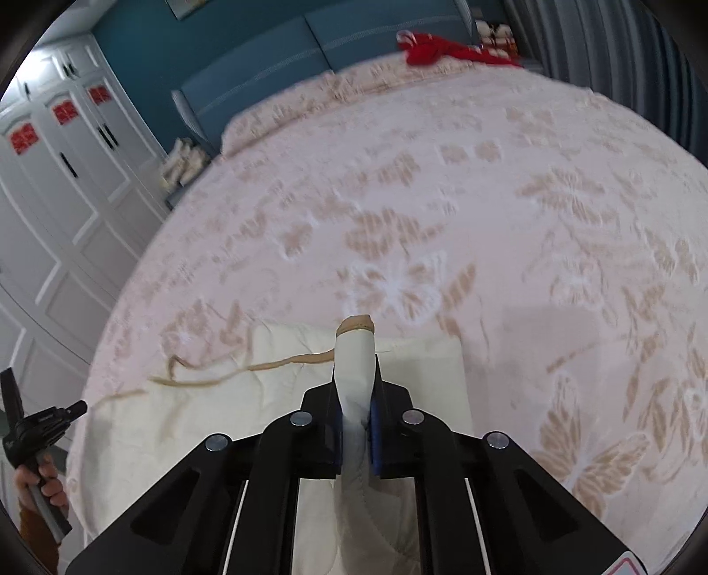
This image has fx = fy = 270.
Where along the depth axis is pixel x=390, y=286, counting from the camera? 28.3cm.
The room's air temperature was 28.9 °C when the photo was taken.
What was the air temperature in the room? 28.9 °C
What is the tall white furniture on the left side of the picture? A wardrobe with white doors
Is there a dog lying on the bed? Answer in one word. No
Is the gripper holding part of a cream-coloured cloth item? Yes, it is.
Looking at this photo, what's the depth of the teal headboard at x=265, y=84? 119.4cm.
